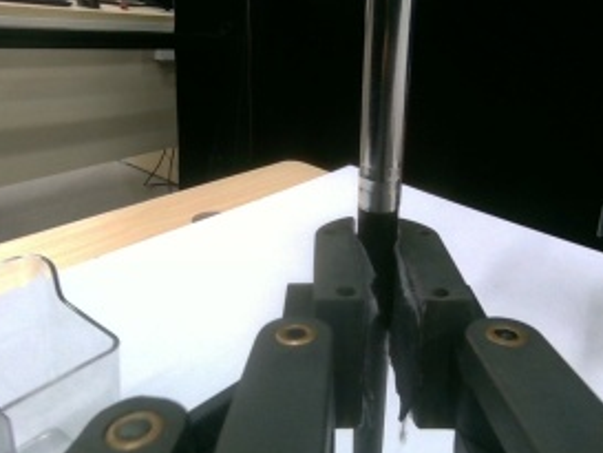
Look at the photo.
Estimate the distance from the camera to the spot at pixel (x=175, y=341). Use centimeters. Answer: approximately 32.0 cm
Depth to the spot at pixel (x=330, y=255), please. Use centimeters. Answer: approximately 9.1 cm
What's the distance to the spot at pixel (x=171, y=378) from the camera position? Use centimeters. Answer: approximately 29.1 cm
